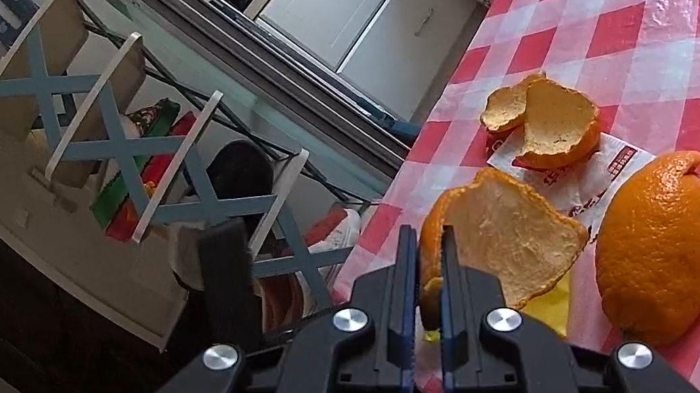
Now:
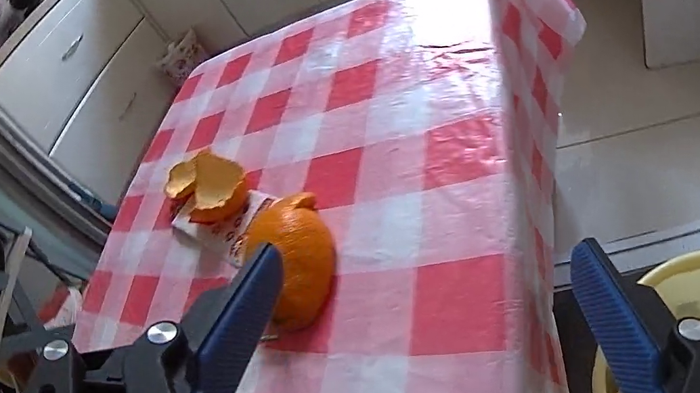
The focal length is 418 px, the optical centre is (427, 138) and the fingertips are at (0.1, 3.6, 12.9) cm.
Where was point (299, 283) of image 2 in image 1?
[679, 290]
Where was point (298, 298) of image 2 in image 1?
[672, 311]
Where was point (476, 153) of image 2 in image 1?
out of view
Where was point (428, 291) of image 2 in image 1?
out of view
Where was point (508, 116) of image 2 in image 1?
out of view
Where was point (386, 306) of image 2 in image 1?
out of view
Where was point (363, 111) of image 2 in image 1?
out of view
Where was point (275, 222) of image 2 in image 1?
[657, 195]
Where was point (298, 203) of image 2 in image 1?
[686, 168]
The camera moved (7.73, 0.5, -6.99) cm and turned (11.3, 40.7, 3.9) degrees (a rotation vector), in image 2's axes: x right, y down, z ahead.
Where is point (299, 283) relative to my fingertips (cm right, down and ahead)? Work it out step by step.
In image 1: (679, 290)
Lens distortion: too large to triangulate
Depth ≈ 24.2 cm
Right of the camera ≈ -8.0 cm
Down from the camera ≈ 9.1 cm
Offset = (right, down, depth) - fingertips = (-8.0, 9.1, 24.2) - (0.1, 3.6, 12.9) = (-8.1, 5.5, 11.3) cm
If I closed now, would that point be between the fingertips? no
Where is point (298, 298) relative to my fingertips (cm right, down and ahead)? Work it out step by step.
In image 1: (672, 311)
Lens distortion: significant, but it mostly cancels in the depth
With the camera's turn undone = (672, 311) rotated by (-11.3, -40.7, -3.9) degrees = (370, 379)
Disparity in y = 379 - 298 = 81 px
Pixels from centre = 379 - 138 = 241 px
Depth = (focal length · move down - pixels from centre · move ahead) / disparity = (418 · 0.5 - 241 · (-6.99)) / 81 = (209 - (-1684.59)) / 81 = 1893.59 / 81 = 23.4 cm
Right of the camera ≈ -7.8 cm
Down from the camera ≈ 9.8 cm
Offset = (right, down, depth) - fingertips = (-7.8, 9.8, 23.4) - (0.1, 3.6, 12.9) = (-7.9, 6.2, 10.5) cm
If I closed now, would that point be between the fingertips? no
